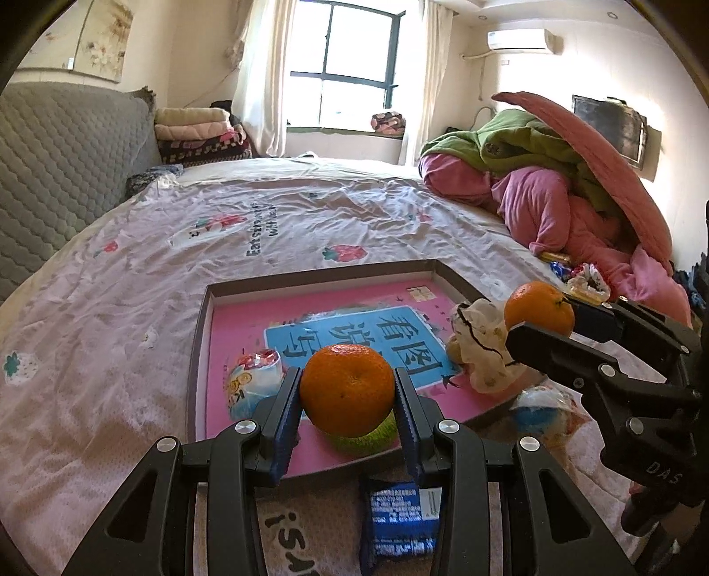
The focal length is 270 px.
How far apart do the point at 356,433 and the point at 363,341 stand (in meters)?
0.166

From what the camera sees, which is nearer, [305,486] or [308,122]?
[305,486]

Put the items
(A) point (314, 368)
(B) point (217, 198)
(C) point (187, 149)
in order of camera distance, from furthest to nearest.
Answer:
(C) point (187, 149), (B) point (217, 198), (A) point (314, 368)

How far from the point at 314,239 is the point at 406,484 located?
1.321ft

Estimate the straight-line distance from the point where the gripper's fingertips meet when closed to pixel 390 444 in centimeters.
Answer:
7.4

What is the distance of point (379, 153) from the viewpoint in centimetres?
269.6

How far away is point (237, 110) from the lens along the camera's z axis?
1.845 meters

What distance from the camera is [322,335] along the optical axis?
0.884ft

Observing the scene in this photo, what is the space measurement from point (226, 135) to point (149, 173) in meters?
0.725

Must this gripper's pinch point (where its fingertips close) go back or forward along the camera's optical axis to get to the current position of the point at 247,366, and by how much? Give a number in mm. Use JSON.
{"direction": "forward", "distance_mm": 34}

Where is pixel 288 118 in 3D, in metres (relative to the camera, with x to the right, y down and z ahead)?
(-0.735, -2.190, 2.641)

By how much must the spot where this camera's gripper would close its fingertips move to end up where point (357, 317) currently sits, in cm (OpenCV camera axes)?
(0.8, -2.1, 16.7)

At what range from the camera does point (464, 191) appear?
830 mm

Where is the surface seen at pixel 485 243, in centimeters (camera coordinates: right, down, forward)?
(28.4, -12.9, 51.7)

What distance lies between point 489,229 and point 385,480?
2.249ft

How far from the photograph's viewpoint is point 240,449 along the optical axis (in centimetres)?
6.7

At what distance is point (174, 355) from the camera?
22.5cm

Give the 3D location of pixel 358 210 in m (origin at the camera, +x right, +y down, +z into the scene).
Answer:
(0.018, -0.216, 0.608)

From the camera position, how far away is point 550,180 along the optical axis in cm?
51.3

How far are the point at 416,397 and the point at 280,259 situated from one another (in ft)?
1.131

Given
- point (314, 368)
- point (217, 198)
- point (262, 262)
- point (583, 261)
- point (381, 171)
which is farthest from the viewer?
point (381, 171)

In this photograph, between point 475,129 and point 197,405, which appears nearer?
point 197,405

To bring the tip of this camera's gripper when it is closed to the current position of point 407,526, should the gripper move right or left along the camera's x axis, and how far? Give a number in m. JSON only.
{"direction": "right", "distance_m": 0.032}

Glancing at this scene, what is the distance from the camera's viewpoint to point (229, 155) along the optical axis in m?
1.477

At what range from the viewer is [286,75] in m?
1.823

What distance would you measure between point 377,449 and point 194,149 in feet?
6.168

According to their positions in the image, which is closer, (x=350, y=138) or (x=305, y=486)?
(x=305, y=486)
